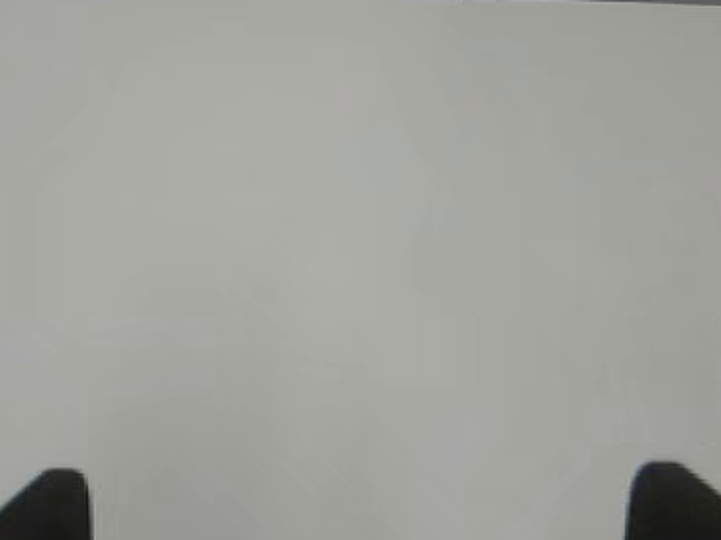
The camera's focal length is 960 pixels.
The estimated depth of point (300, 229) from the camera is 0.441 meters.
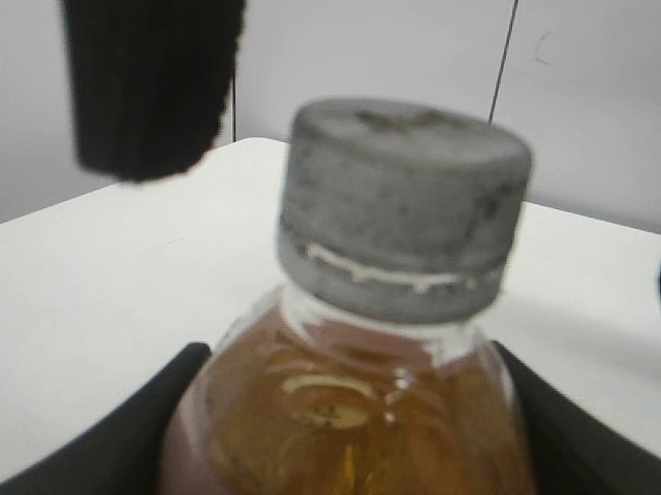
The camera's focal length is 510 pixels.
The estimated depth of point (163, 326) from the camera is 0.305 meters.
